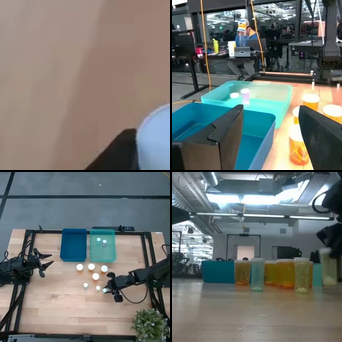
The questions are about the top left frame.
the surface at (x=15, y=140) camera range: 17.5 cm
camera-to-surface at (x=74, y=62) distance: 18.6 cm
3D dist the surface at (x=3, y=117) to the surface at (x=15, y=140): 1.5 cm
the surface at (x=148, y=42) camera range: 18.4 cm
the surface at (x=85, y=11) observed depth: 20.2 cm
